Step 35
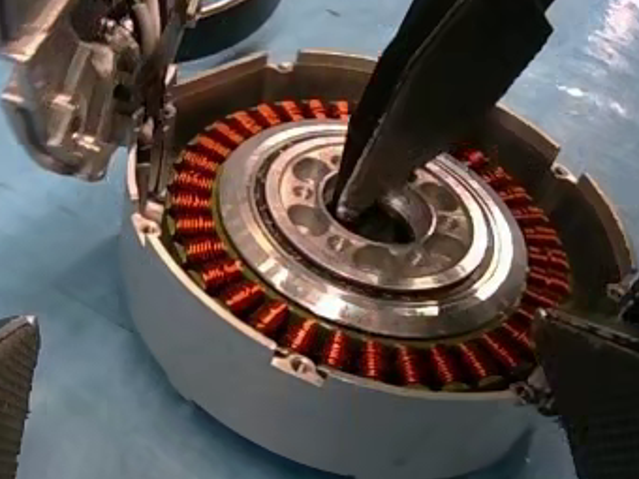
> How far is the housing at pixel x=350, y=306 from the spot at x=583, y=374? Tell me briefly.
That's roughly 3.9 centimetres.
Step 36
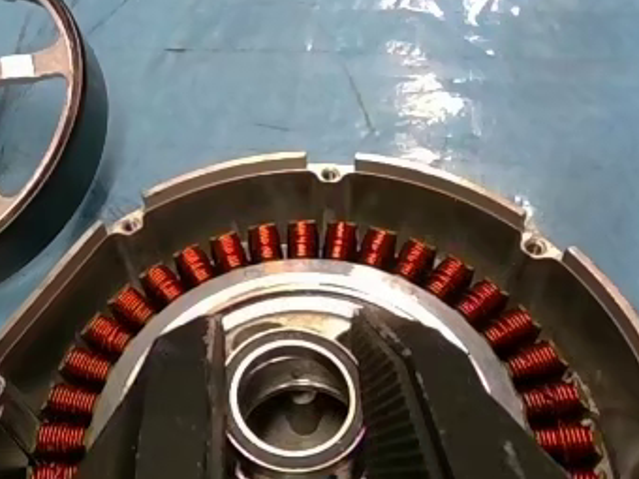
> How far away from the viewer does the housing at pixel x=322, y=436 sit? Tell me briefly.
I'd say 10.4 centimetres.
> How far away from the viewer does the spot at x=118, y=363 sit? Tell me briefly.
That's 11.2 centimetres.
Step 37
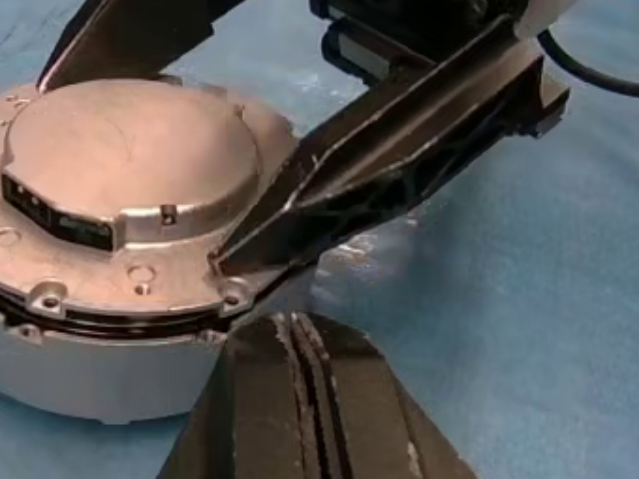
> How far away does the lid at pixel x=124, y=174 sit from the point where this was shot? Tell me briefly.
It's about 15.3 centimetres away.
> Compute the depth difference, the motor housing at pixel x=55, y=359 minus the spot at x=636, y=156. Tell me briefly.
About -16.1 centimetres.
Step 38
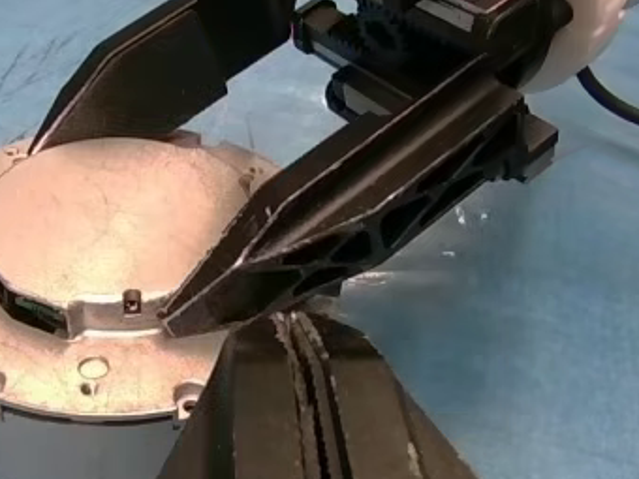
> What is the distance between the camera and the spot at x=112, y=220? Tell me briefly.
14.2 centimetres or so.
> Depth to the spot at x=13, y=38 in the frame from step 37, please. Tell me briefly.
Approximately 28.3 centimetres.
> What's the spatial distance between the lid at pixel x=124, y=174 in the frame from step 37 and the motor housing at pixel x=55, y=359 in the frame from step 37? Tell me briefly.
That's roughly 4.1 centimetres.
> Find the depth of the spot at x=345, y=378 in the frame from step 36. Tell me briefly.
It's roughly 10.2 centimetres from the lens.
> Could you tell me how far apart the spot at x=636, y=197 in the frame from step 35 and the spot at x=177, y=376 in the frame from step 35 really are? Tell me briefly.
Looks like 15.3 centimetres.
